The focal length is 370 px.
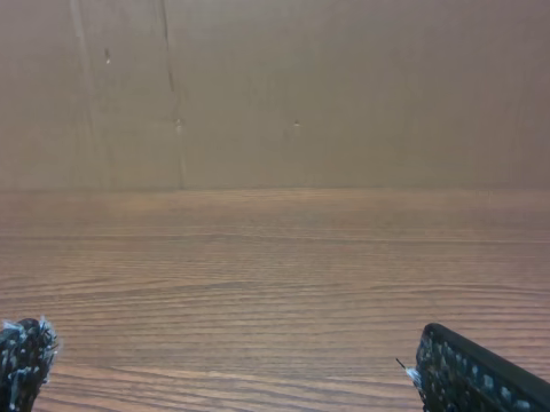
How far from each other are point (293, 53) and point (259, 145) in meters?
0.149

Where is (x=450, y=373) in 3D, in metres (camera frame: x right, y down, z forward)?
(0.039, 0.037, 0.087)

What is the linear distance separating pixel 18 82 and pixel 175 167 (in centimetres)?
29.0

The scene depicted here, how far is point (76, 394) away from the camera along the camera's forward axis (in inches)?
10.90

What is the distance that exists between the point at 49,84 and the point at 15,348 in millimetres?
626

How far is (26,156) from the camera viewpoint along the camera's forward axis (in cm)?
61.8

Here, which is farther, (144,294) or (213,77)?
(213,77)

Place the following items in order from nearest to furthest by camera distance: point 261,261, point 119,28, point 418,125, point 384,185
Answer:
point 261,261
point 119,28
point 418,125
point 384,185

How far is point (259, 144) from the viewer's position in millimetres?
605

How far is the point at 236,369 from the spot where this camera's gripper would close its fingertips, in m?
0.232

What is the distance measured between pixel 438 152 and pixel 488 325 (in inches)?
12.83

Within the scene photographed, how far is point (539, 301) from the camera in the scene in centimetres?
37.7

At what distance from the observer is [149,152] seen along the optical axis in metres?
0.613

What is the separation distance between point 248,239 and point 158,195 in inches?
8.53

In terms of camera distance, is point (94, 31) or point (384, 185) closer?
point (94, 31)

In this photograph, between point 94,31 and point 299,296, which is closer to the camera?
point 299,296

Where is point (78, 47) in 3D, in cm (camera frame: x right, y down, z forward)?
(-30.3, -24.5, 54.3)

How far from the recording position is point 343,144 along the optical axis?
23.72 inches

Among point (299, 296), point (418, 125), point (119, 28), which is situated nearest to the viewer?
point (299, 296)

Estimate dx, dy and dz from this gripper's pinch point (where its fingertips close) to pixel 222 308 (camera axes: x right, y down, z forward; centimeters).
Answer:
(-4.3, 6.8, 27.3)

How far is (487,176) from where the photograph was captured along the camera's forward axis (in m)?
0.621

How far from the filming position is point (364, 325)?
348 mm

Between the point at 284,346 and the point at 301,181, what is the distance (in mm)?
348

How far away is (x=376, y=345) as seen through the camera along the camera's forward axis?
0.328 m

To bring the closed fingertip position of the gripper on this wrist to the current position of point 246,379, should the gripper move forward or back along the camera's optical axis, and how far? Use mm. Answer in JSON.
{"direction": "forward", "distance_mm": 199}

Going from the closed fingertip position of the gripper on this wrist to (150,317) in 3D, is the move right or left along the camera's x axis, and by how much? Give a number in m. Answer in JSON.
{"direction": "left", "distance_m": 0.112}

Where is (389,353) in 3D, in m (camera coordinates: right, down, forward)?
(0.094, 0.123, 0.320)
